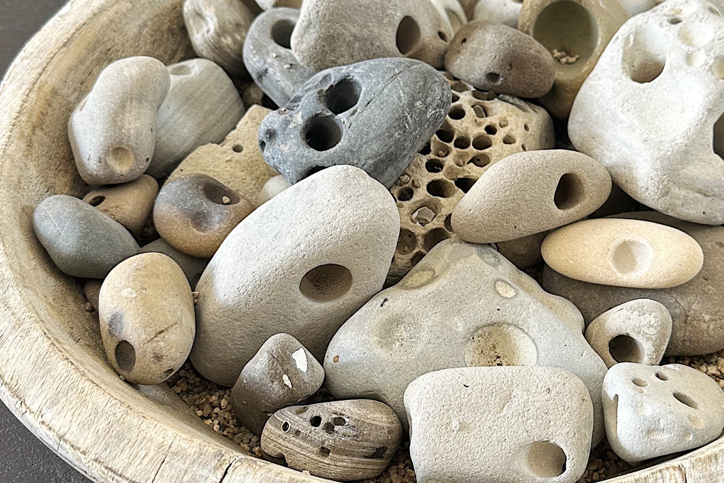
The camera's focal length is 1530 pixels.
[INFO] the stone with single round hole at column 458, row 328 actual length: 10.2 cm
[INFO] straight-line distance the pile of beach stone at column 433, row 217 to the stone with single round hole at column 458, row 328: 5.5 cm
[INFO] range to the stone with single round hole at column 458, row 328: 55.5 cm
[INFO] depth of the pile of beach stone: 59.3 cm
